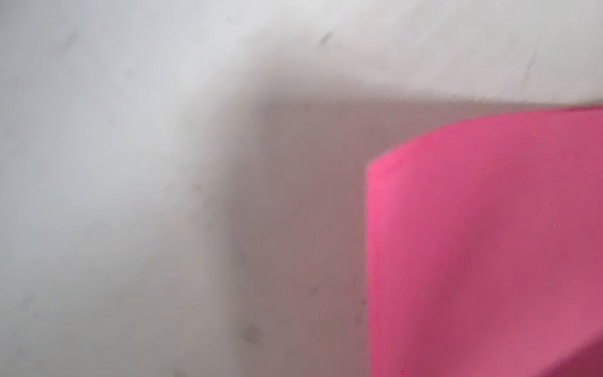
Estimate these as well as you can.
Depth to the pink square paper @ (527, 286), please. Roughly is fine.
Around 0.08 m

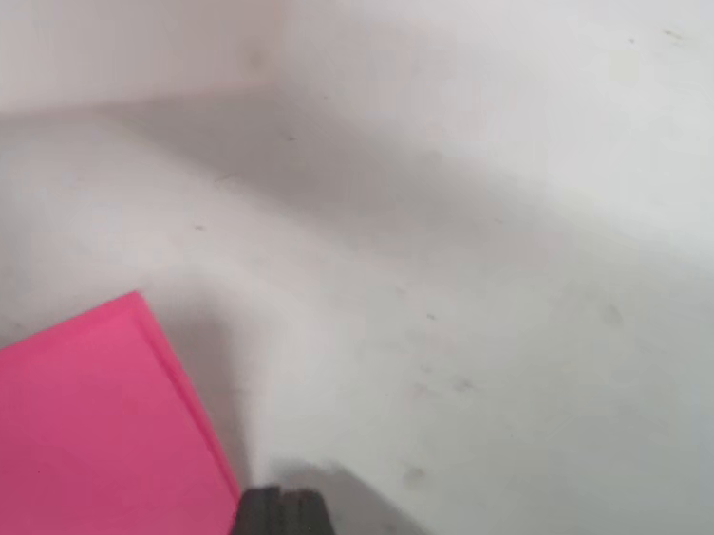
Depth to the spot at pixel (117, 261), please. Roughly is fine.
Around 0.12 m

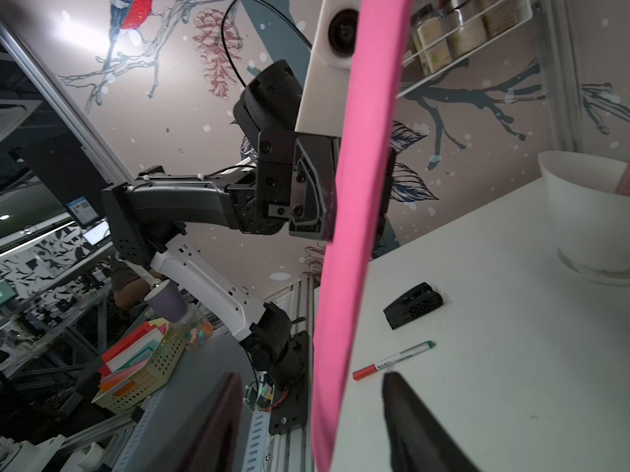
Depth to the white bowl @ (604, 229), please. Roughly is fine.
Around 0.34 m

